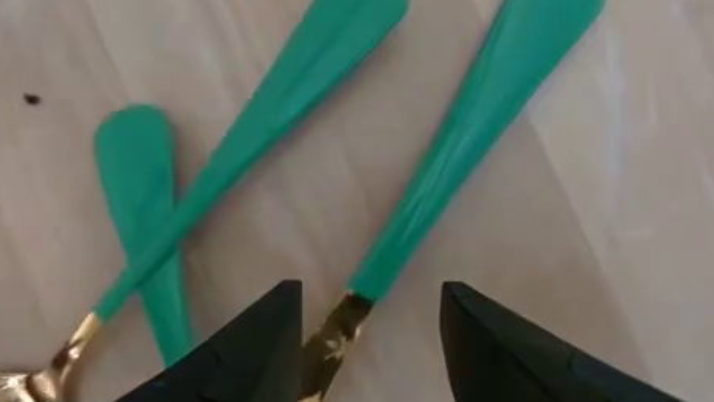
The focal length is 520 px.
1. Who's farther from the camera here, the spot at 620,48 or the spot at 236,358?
spot at 620,48
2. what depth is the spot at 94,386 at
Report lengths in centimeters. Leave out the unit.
13.2
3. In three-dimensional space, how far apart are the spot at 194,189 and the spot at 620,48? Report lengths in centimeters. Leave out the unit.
11.3
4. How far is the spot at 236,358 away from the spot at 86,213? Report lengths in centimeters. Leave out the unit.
8.8
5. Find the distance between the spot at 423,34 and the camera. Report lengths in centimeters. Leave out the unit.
13.3
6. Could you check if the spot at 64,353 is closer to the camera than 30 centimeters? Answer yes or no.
Yes
